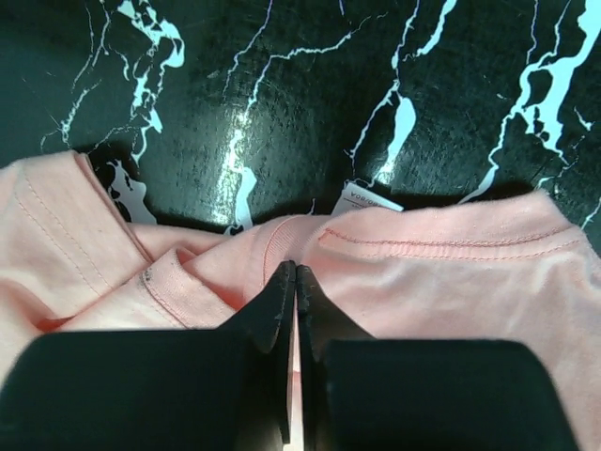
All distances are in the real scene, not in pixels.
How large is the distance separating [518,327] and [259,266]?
11.5 cm

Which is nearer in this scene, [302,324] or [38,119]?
[302,324]

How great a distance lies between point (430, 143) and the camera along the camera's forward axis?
0.153 meters

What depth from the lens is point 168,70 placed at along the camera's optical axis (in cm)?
15.0

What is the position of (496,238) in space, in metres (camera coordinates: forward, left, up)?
(0.155, -0.083, -0.004)

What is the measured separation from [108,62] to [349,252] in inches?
5.12

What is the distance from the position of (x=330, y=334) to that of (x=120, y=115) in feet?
0.446

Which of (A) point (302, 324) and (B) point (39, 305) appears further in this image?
(B) point (39, 305)

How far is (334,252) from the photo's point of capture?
16.4cm

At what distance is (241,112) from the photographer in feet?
0.505

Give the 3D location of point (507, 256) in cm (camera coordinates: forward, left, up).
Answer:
(15.5, -8.8, -1.2)

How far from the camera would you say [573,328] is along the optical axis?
0.150m

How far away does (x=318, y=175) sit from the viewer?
16.1 cm

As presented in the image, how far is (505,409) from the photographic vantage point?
0.030 m

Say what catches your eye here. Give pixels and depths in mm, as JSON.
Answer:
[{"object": "salmon-peach t-shirt", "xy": [451, 273], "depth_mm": 162}, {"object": "black marbled counter", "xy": [309, 94], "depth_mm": 150}, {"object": "small white label", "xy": [368, 198], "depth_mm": 163}]

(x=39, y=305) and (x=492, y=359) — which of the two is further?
(x=39, y=305)

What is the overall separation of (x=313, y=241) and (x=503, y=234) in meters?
0.081

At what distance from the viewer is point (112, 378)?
32mm
